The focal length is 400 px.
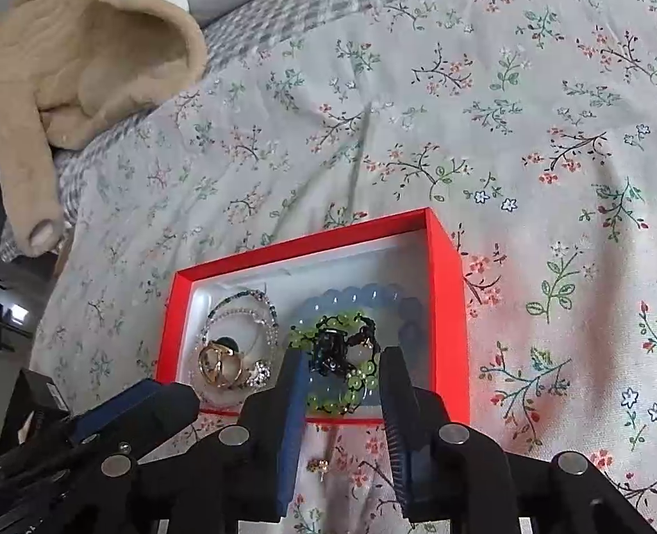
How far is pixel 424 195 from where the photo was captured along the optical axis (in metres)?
0.24

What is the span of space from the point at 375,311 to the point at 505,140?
0.504ft

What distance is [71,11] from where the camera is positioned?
0.66 meters

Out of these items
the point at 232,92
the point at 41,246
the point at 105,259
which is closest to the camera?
the point at 232,92

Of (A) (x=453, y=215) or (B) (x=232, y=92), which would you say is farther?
(B) (x=232, y=92)

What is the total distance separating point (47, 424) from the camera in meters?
0.35

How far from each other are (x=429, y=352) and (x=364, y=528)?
0.352ft

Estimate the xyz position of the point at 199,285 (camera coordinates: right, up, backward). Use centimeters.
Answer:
(-8.9, -1.3, -26.2)

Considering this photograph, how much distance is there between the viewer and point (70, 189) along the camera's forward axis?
68.0cm

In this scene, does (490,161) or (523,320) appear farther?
(490,161)

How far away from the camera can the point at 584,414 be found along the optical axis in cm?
14.2

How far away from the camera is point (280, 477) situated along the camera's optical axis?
2.84 inches

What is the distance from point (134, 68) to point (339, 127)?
554 mm

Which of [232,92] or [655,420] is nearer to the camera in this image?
[655,420]

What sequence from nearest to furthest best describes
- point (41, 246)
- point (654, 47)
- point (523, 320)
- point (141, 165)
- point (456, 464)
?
point (456, 464), point (523, 320), point (654, 47), point (141, 165), point (41, 246)

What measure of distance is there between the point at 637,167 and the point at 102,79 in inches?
36.56

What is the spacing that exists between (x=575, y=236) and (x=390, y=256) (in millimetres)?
105

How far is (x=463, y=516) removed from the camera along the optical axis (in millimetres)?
55

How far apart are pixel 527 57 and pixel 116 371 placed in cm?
47.0

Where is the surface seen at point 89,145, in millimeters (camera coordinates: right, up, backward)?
(-504, 250, -691)

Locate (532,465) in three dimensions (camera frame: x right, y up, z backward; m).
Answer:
(0.043, -0.042, -0.068)

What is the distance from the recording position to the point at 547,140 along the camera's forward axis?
0.22 meters

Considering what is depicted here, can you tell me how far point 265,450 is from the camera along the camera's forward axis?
0.08 meters
